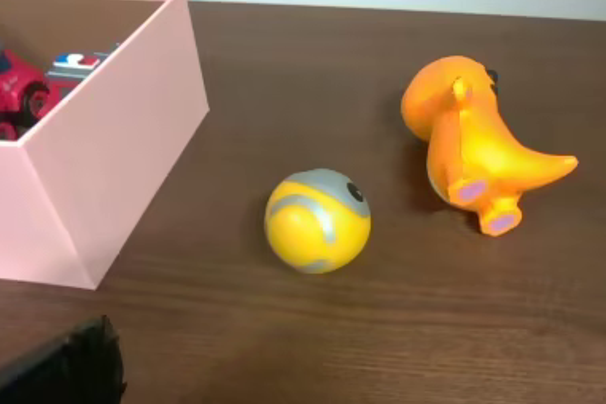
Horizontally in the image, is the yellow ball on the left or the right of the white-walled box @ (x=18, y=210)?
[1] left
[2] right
[2] right

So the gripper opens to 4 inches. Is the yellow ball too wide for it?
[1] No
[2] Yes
[1] No

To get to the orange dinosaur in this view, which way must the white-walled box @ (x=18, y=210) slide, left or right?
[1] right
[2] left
[1] right

